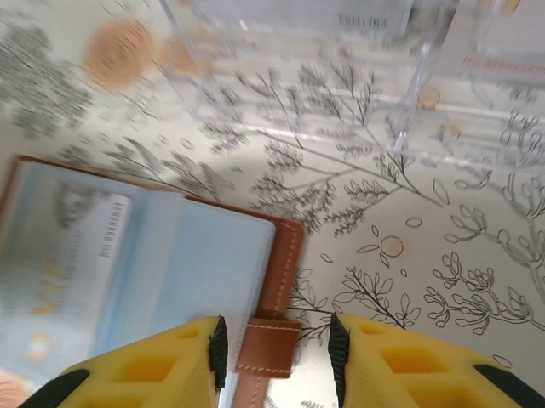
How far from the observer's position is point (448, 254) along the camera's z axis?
0.136 meters

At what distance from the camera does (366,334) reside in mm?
77

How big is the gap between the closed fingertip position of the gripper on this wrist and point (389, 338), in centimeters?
3.2

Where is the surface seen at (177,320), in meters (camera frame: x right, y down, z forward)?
(-0.041, 0.049, 0.139)

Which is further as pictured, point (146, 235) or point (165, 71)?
point (165, 71)

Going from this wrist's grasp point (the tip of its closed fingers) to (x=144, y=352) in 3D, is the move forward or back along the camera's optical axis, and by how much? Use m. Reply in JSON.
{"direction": "back", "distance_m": 0.022}

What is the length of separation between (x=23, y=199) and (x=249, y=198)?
0.114 meters

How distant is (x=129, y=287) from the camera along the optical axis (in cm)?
14.5

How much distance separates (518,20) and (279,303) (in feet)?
0.408

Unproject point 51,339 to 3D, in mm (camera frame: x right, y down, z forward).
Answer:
(-101, 62, 149)

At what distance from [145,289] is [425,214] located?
124mm

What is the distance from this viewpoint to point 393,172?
14.5 cm

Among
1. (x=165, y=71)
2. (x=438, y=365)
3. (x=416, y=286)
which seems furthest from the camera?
(x=165, y=71)

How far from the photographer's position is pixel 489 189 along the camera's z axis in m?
0.137

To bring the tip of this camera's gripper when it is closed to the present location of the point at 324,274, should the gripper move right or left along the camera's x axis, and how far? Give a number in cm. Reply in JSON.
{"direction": "right", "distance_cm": 2.0}

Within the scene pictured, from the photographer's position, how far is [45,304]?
0.152m

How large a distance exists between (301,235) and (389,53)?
0.093m

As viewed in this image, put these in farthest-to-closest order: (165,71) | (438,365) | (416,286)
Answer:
(165,71) → (416,286) → (438,365)

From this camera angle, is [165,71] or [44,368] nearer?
[44,368]

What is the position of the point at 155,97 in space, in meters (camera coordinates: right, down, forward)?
(-0.062, -0.055, 0.171)

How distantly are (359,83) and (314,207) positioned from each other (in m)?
0.061

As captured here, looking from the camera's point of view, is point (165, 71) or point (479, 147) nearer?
point (479, 147)

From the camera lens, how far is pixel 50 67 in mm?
186

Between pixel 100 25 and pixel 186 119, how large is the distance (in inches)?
3.18

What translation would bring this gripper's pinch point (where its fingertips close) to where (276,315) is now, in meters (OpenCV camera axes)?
(-0.001, 0.012, 0.047)

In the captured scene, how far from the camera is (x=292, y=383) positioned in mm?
139

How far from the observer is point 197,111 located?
165 millimetres
